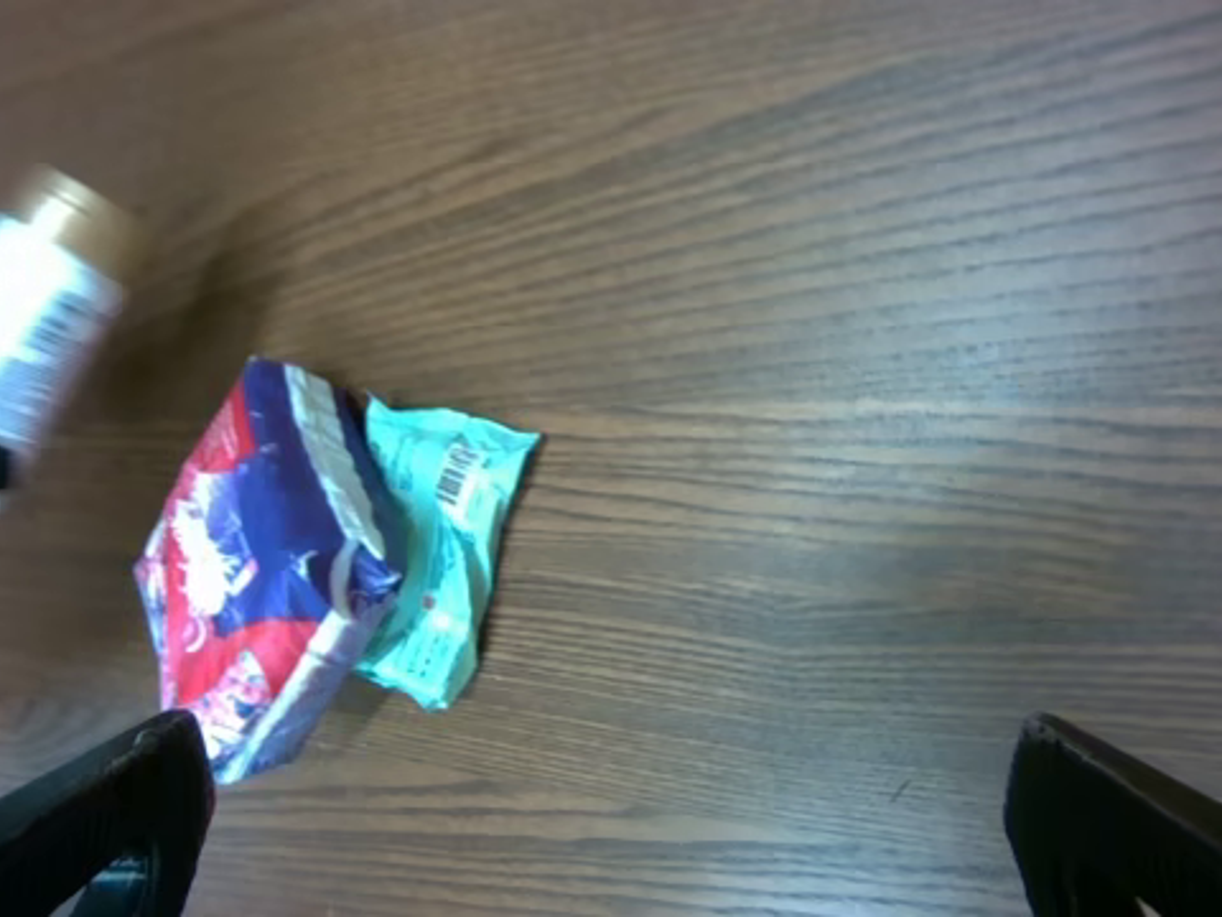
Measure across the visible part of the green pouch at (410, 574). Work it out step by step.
True size ≈ 12.1 cm
Edge pixels: (381, 682), (456, 412)
Apparent size = √((456 - 381)² + (682 - 412)²) = 280 px
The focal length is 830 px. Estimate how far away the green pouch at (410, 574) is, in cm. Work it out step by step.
Distance from the camera = focal length · true size / apparent size = 830 · 12.1 / 280 = 35.9 cm
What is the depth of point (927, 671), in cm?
29.3
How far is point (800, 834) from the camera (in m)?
0.312
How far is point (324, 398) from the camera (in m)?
0.360
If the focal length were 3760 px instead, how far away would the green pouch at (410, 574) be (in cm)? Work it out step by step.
Distance from the camera = focal length · true size / apparent size = 3760 · 12.1 / 280 = 162.5 cm
